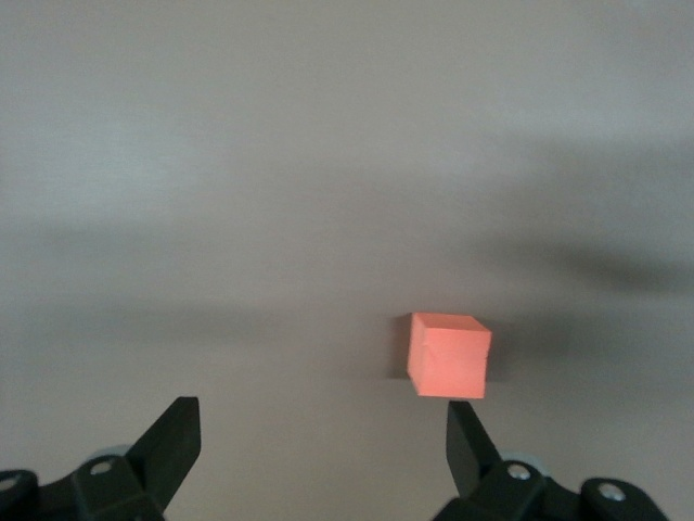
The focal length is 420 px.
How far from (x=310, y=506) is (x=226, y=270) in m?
0.269

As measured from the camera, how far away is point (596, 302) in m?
0.425

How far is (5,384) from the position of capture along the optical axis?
0.422 m

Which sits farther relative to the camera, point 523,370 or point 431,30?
point 523,370

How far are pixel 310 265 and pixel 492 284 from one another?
0.183m

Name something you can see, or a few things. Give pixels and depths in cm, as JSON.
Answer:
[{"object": "orange block", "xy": [447, 354], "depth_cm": 37.0}]

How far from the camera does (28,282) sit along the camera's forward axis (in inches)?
16.07

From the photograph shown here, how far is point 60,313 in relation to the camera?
41.3 cm

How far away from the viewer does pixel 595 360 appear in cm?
43.4

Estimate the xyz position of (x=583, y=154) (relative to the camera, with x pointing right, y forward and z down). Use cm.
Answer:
(22.6, 40.4, -10.7)

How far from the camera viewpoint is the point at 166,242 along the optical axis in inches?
15.99

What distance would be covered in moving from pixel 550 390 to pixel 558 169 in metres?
0.226

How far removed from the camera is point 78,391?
1.395ft

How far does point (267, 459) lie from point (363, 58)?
412 mm

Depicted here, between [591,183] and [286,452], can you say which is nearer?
[591,183]

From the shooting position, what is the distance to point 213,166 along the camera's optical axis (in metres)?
0.397

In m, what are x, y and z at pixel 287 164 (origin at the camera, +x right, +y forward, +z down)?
(-0.059, 0.398, -0.095)

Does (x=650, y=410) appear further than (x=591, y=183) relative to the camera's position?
Yes
